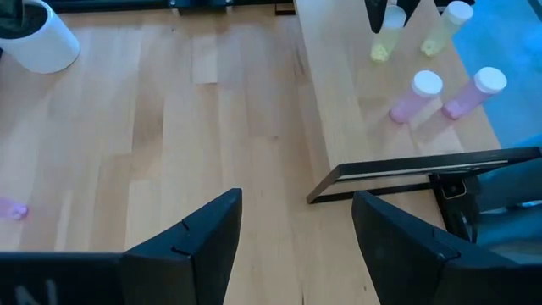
the bottle near (486, 84) z distance from camera	25.9 cm
sideways move to the bottle near (486, 84)	19.3 cm right
gripper line to the bottle near (486, 84), vertical (wrist cam)	3.1 cm up
